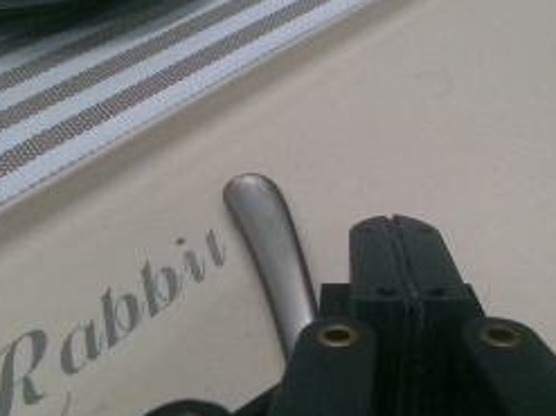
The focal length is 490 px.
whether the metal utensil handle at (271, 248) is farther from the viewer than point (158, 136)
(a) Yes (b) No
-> (b) No
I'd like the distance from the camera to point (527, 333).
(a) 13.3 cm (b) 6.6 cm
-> (b) 6.6 cm
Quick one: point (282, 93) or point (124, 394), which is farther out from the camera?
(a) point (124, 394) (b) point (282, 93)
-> (b) point (282, 93)
